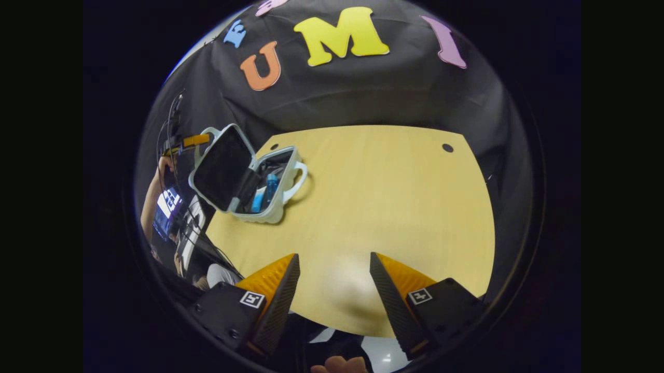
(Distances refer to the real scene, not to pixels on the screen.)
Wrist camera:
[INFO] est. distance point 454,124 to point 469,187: 15.9 inches
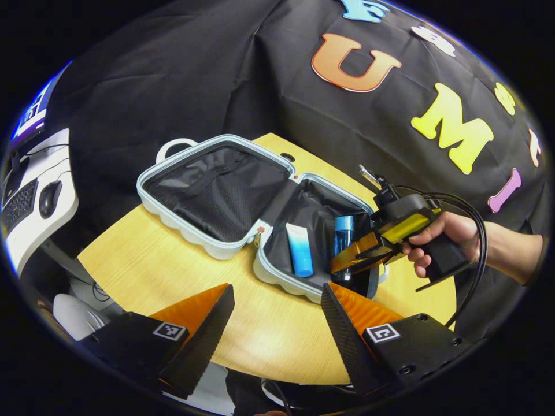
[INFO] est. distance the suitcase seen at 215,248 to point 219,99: 26.3 inches
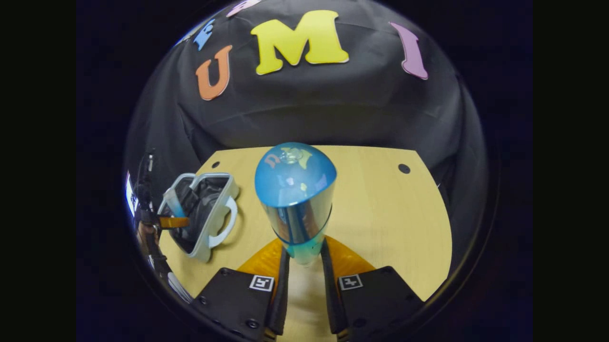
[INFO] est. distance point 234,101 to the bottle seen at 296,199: 29.2 inches
